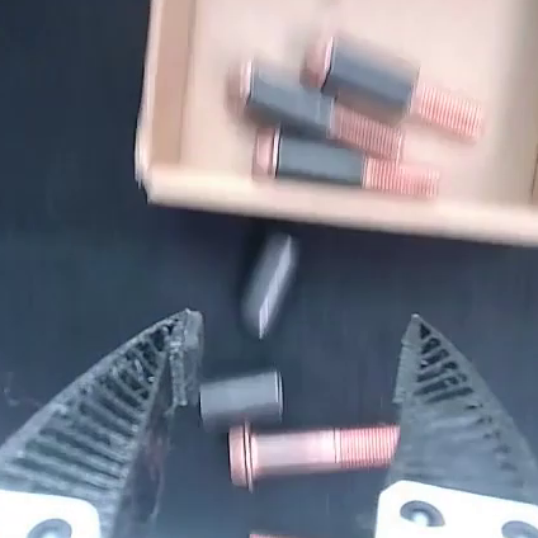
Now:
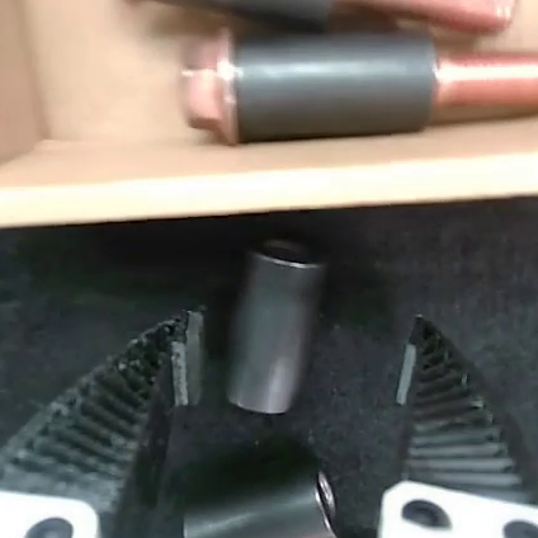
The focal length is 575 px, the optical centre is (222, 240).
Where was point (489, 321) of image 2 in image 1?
[374, 277]
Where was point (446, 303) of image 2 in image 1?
[353, 263]
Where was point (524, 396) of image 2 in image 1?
[388, 323]
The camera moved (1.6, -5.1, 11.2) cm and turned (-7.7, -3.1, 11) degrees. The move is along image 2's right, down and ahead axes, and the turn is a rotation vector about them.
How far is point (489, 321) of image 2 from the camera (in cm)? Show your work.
Same point in image 1: (374, 277)
Lens distortion: small
Without the rotation = (374, 277) rotated by (7.7, 3.1, -11) degrees = (405, 167)
Disparity in y = 167 - 321 = -154 px
Pixels from centre = 167 - 240 = -73 px
Depth = (focal length · move down - pixels from centre · move ahead) / disparity = (575 · (-5.1) - (-73) · 11.2) / (-154) = (-2932.5 - (-817.6)) / (-154) = -2114.9 / (-154) = 13.7 cm
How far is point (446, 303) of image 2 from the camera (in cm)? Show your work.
Same point in image 1: (353, 263)
Lens distortion: small
Without the rotation = (353, 263) rotated by (7.7, 3.1, -11) degrees = (382, 157)
Disparity in y = 157 - 303 = -146 px
Pixels from centre = 157 - 240 = -83 px
Depth = (focal length · move down - pixels from centre · move ahead) / disparity = (575 · (-5.1) - (-83) · 11.2) / (-146) = (-2932.5 - (-929.6)) / (-146) = -2002.9 / (-146) = 13.7 cm
